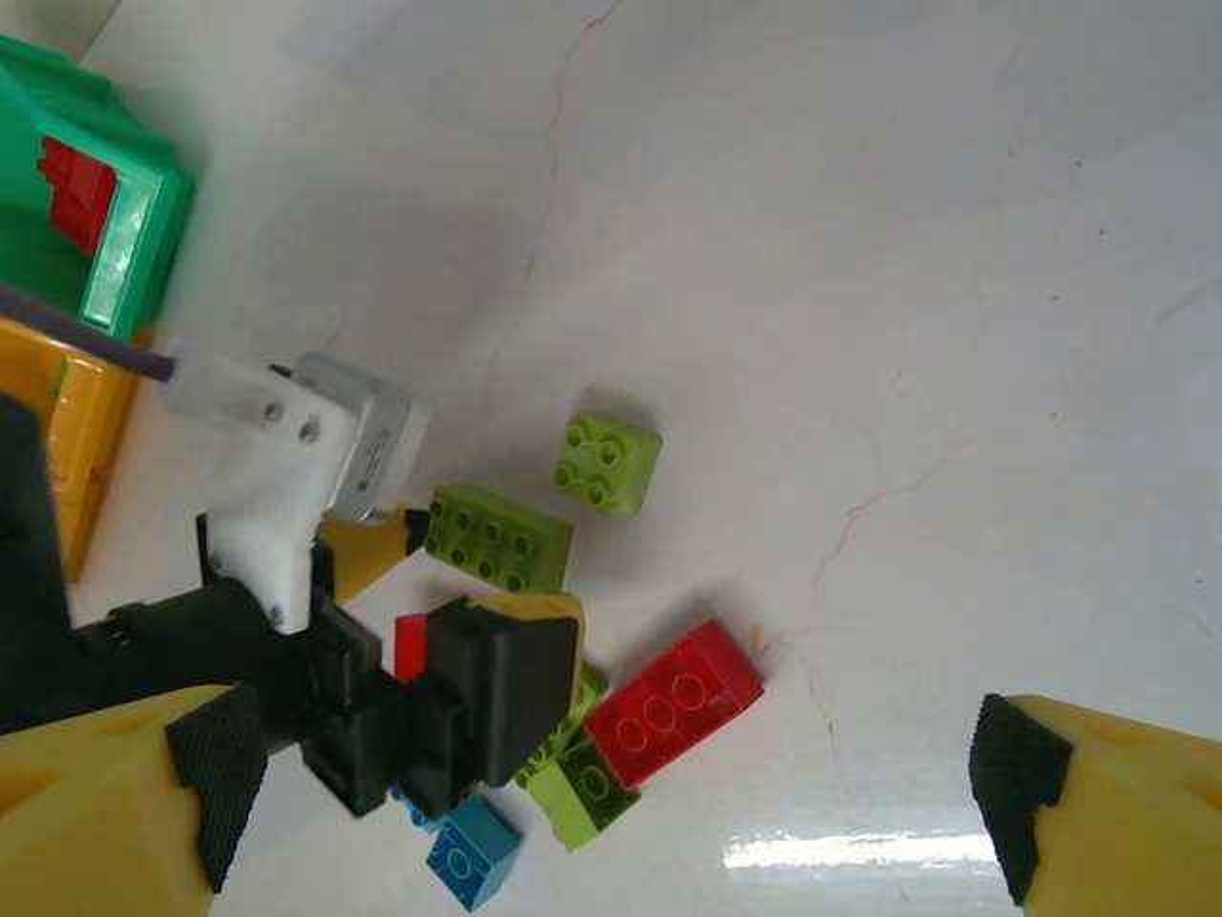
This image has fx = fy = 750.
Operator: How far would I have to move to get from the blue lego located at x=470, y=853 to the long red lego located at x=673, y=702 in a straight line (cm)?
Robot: Just about 13.8 centimeters.
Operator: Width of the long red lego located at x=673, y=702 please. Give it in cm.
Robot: I'd put it at 3.2 centimeters.
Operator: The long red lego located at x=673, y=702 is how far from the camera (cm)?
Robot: I'd estimate 26.7 centimeters.
